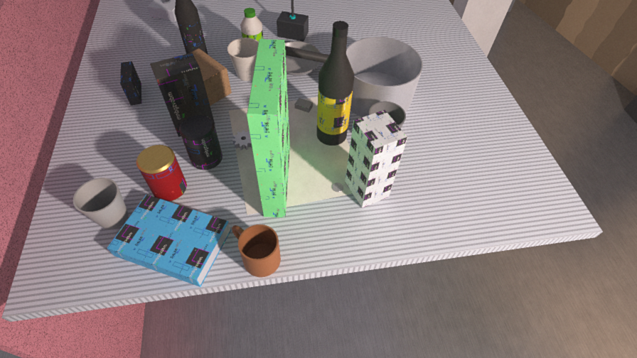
### Depth estimate for the cup seen at 244,50, please. In centimeters, please.
108.1

### Depth estimate for point 167,14, please. In centimeters, please.
122.7

### Depth estimate for the book seen at 171,239, please. In centimeters, please.
75.1

### Depth estimate for the block seen at 303,105, please. In centimeters, please.
100.9

### Depth estimate for the pot seen at 377,69, please. In centimeters, please.
110.9

### Depth estimate for point 265,217, please. In centimeters, please.
82.6

